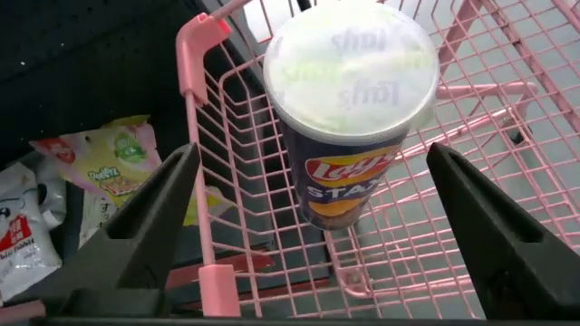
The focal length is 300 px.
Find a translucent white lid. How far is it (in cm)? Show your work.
Pixel: (351, 62)
Opposite edges: (264, 73), (438, 73)
Apparent size = 438 − 264 = 174 px
Real size ≈ 6.6 cm
Distance from the camera = focal length × real size ÷ apparent size = 300 × 6.6 ÷ 174 = 11.4 cm
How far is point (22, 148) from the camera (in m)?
0.585
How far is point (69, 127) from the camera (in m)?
0.551
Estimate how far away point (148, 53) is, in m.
0.429
